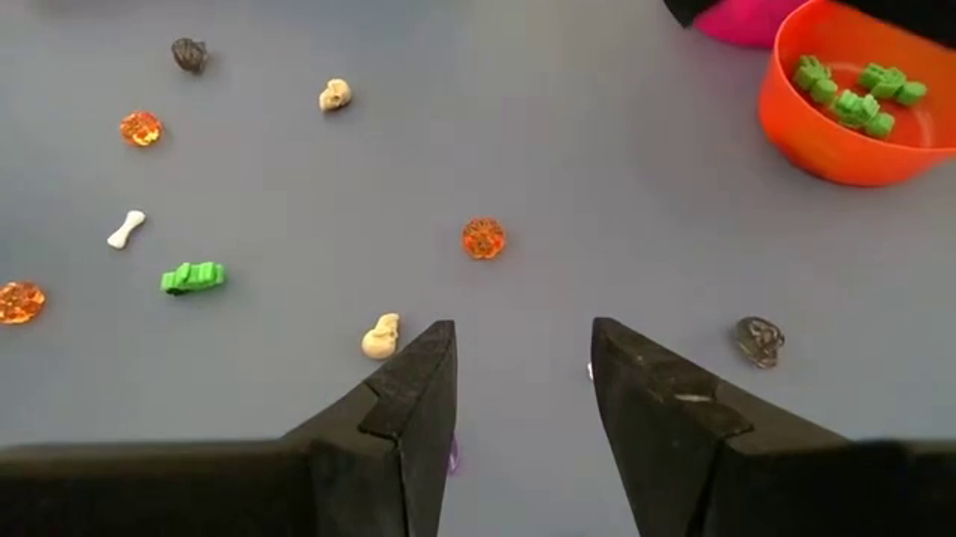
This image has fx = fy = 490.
Between the pale skull and the orange bowl, which is nearer the lens? Reply in plain English. Answer: Of the pale skull and the orange bowl, the one nearer the lens is the pale skull.
How far is the orange bowl near (x=858, y=91) away from the pale skull near (x=383, y=336)? Reply in plain English. Answer: The actual distance between the orange bowl and the pale skull is close to 32.6 centimetres.
From this vantage point, how far off is the white bone? Reply in plain English. Answer: The depth at the white bone is 28.7 centimetres.
Let's figure out how wide the orange pumpkin is. Reply in plain English. Answer: In reality, the orange pumpkin is 2.5 centimetres wide.
Checking: how far is the orange pumpkin from my camera right now? Reply in plain English. Answer: By my estimate, the orange pumpkin is 26.6 centimetres from the camera.
